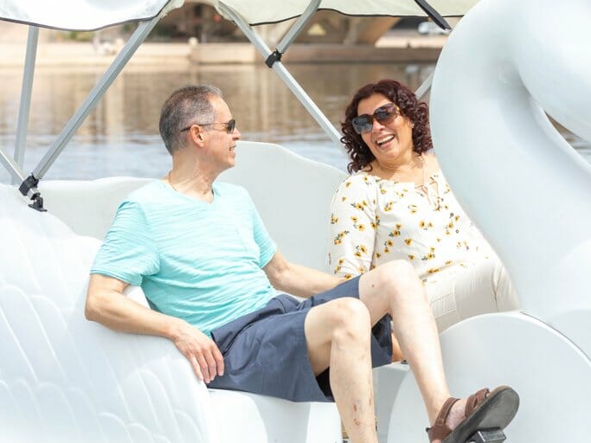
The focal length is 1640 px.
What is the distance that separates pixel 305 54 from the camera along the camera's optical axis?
67.3m

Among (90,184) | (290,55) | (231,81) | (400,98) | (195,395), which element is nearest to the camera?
(195,395)

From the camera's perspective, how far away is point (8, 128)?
2817cm

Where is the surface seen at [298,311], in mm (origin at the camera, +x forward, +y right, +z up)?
(4808, 10, -264)

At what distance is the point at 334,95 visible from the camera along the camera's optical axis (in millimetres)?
37431

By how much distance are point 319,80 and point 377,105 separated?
4208 centimetres

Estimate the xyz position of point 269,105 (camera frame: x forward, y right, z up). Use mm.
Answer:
(34520, -548, 2452)

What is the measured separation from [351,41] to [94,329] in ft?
224

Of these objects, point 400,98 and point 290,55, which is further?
point 290,55

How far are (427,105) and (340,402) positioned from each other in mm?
2270

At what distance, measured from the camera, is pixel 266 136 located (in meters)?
24.9

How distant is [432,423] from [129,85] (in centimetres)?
4260

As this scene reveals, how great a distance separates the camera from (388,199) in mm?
5507

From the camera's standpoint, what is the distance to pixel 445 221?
5.56 m

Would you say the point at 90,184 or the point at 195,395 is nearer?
the point at 195,395

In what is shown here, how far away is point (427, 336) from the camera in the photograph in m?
4.62

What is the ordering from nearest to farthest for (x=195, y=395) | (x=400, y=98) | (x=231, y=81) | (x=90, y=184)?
(x=195, y=395), (x=400, y=98), (x=90, y=184), (x=231, y=81)

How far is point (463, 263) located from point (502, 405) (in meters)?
1.13

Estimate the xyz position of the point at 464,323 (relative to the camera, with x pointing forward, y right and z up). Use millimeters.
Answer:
(4821, 497, -300)

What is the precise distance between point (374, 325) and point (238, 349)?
408 millimetres

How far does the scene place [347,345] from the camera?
4533 millimetres

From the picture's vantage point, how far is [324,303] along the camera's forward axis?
4.77 m

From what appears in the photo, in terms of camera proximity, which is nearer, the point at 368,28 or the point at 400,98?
the point at 400,98
